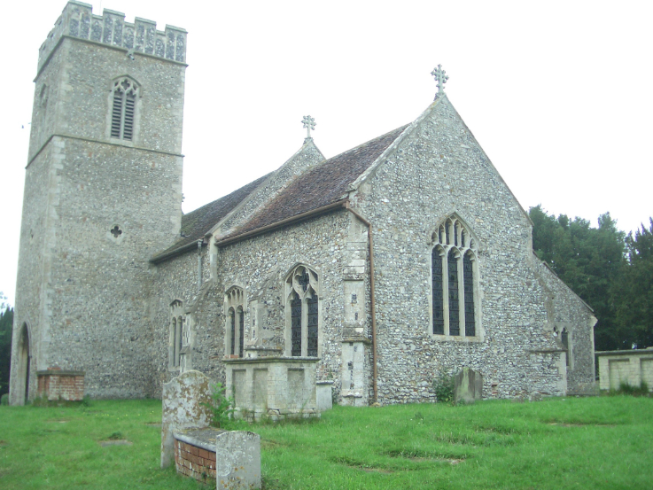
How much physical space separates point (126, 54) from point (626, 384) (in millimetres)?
24626

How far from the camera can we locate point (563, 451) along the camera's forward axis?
8.54m

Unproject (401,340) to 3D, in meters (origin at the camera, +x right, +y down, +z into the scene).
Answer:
(2.08, 2.64, 17.20)

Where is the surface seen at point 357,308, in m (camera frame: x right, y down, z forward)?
(0.83, 1.71, 16.68)

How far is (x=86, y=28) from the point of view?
28.0m

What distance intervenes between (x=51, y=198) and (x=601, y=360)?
853 inches

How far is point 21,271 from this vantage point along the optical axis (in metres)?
29.0

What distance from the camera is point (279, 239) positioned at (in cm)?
2006

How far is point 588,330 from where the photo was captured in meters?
27.1

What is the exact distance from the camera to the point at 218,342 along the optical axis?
22.7m

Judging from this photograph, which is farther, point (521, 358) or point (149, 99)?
point (149, 99)

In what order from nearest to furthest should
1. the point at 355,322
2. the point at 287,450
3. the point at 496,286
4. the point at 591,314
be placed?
1. the point at 287,450
2. the point at 355,322
3. the point at 496,286
4. the point at 591,314

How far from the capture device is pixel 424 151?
1929 cm

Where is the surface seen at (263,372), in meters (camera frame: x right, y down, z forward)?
(-1.26, 2.56, 12.49)

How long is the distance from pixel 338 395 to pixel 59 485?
8871 millimetres

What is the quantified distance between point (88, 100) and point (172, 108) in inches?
150

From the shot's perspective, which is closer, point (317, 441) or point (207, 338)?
point (317, 441)

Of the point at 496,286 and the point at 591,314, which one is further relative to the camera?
the point at 591,314

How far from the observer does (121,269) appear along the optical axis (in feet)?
89.0

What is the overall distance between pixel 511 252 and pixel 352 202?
6.34 meters

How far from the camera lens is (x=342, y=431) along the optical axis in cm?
1135

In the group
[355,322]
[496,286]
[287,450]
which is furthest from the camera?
[496,286]

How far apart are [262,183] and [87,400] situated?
10.3 meters
